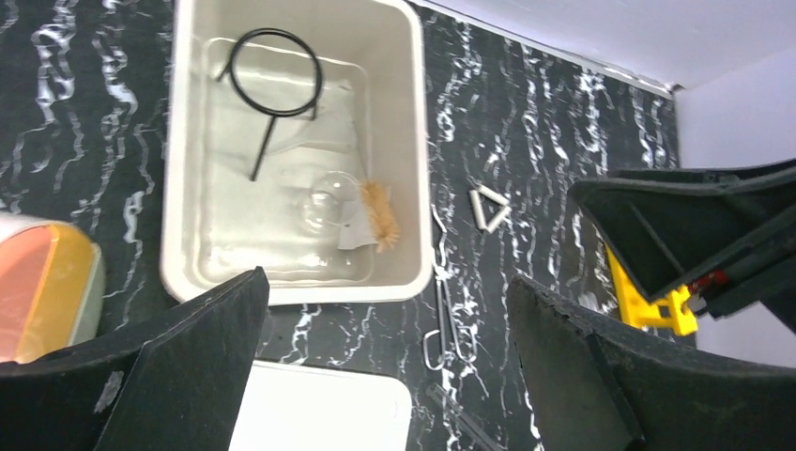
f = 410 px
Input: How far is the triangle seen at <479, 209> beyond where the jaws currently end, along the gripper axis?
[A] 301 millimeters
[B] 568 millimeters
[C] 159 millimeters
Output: A
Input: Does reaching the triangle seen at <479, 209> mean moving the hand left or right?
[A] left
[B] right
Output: B
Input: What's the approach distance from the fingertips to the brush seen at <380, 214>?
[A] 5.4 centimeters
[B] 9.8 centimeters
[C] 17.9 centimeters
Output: C
